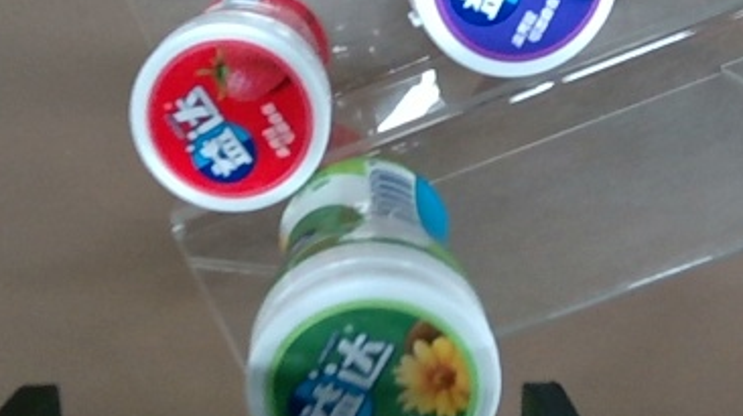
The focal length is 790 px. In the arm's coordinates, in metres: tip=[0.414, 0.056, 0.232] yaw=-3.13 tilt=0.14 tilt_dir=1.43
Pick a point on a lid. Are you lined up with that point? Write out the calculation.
Lid: pixel (374, 368)
Going straight down, the gripper lands at: (302, 364)
Error right in the image ~ 0.015 m
Error up in the image ~ -0.001 m
Image right, in the arm's axes = (cos(yaw), sin(yaw)) = (cos(-3.13), sin(-3.13)) = (-1.000, -0.012)
Image up, in the arm's axes = (-sin(yaw), cos(yaw)) = (0.012, -1.000)
Move = error right * image right + error up * image up = 0.015 * (-1.000, -0.012) + (-0.001) * (0.012, -1.000) = (-0.015, 0.001) m
Goal = tip + move = (0.414, 0.056) + (-0.015, 0.001) = (0.399, 0.057) m
Length of the move = sqrt((-0.015)**2 + 0.001**2) = 0.015 m
Lined up (within 0.02 m)? 0.015 < 0.02, so yes
